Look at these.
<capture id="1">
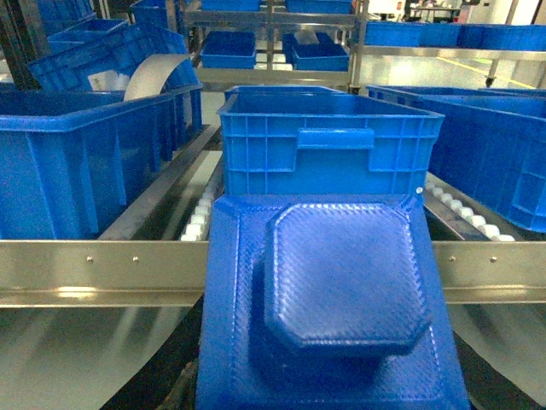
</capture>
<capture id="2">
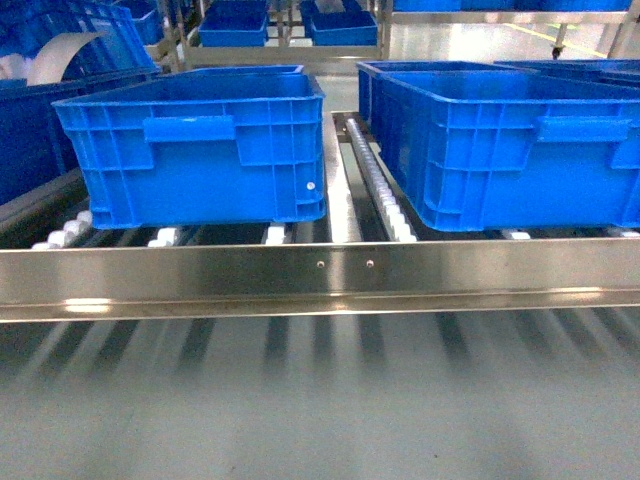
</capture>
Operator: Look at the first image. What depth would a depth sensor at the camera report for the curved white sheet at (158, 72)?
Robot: Looks like 30.3 in.
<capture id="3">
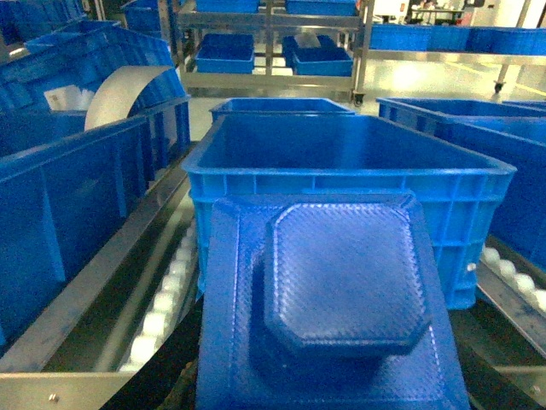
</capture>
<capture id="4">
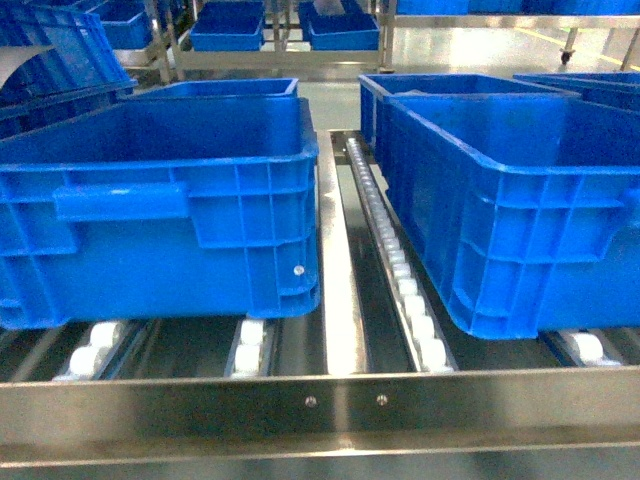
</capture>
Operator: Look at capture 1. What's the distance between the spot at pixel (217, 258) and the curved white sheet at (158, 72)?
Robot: 32.2 in
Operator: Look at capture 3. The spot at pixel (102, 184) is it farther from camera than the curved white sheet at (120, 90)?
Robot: no
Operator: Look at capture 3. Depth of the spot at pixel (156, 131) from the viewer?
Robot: Somewhere near 30.8 in.
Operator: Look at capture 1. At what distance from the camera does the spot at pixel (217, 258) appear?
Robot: Somewhere near 2.6 in.
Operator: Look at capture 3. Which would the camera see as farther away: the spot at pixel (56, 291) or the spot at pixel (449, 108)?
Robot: It's the spot at pixel (449, 108).
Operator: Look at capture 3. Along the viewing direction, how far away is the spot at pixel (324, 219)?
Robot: About 2.4 in.
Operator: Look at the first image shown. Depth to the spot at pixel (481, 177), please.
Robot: The depth is 24.0 in.
